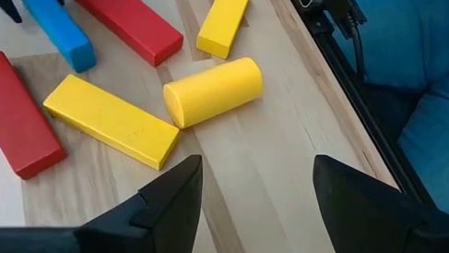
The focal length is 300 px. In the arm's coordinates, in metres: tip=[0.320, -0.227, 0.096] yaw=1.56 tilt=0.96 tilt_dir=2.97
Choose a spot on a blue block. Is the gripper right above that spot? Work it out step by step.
Blue block: pixel (69, 40)
Spot straight below the gripper: (217, 226)
Offset right in the image ≈ -0.101 m
Offset up in the image ≈ 0.094 m
Image right, in the arm's axes = (cos(yaw), sin(yaw)) = (cos(1.56), sin(1.56)) = (0.011, 1.000)
Image up, in the arm's axes = (-sin(yaw), cos(yaw)) = (-1.000, 0.011)
Move = offset right × image right + offset up × image up = -0.101 × (0.011, 1.000) + 0.094 × (-1.000, 0.011) = (-0.095, -0.100) m
Goal = tip + move = (0.320, -0.227) + (-0.095, -0.100) = (0.225, -0.327) m
Distance to move = √((-0.095)² + (-0.100)²) = 0.138 m
Lined up (within 0.02 m)? 0.138 ≥ 0.02, so no
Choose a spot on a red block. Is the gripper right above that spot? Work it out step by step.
Red block: pixel (30, 147)
Spot straight below the gripper: (217, 226)
Offset right in the image ≈ -0.105 m
Offset up in the image ≈ 0.029 m
Image right, in the arm's axes = (cos(yaw), sin(yaw)) = (cos(1.56), sin(1.56)) = (0.011, 1.000)
Image up, in the arm's axes = (-sin(yaw), cos(yaw)) = (-1.000, 0.011)
Move = offset right × image right + offset up × image up = -0.105 × (0.011, 1.000) + 0.029 × (-1.000, 0.011) = (-0.030, -0.105) m
Goal = tip + move = (0.320, -0.227) + (-0.030, -0.105) = (0.290, -0.332) m
Distance to move = √((-0.030)² + (-0.105)²) = 0.109 m
Lined up (within 0.02 m)? 0.109 ≥ 0.02, so no
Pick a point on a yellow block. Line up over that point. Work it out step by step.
Yellow block: pixel (88, 107)
Spot straight below the gripper: (217, 226)
Offset right in the image ≈ -0.083 m
Offset up in the image ≈ 0.056 m
Image right, in the arm's axes = (cos(yaw), sin(yaw)) = (cos(1.56), sin(1.56)) = (0.011, 1.000)
Image up, in the arm's axes = (-sin(yaw), cos(yaw)) = (-1.000, 0.011)
Move = offset right × image right + offset up × image up = -0.083 × (0.011, 1.000) + 0.056 × (-1.000, 0.011) = (-0.057, -0.082) m
Goal = tip + move = (0.320, -0.227) + (-0.057, -0.082) = (0.263, -0.309) m
Distance to move = √((-0.057)² + (-0.082)²) = 0.100 m
Lined up before the move (within 0.02 m)? 0.100 ≥ 0.02, so no
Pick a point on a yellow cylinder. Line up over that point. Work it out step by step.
Yellow cylinder: pixel (208, 92)
Spot straight below the gripper: (217, 226)
Offset right in the image ≈ -0.015 m
Offset up in the image ≈ 0.070 m
Image right, in the arm's axes = (cos(yaw), sin(yaw)) = (cos(1.56), sin(1.56)) = (0.011, 1.000)
Image up, in the arm's axes = (-sin(yaw), cos(yaw)) = (-1.000, 0.011)
Move = offset right × image right + offset up × image up = -0.015 × (0.011, 1.000) + 0.070 × (-1.000, 0.011) = (-0.070, -0.014) m
Goal = tip + move = (0.320, -0.227) + (-0.070, -0.014) = (0.250, -0.241) m
Distance to move = √((-0.070)² + (-0.014)²) = 0.071 m
Lined up before the move (within 0.02 m)? 0.071 ≥ 0.02, so no
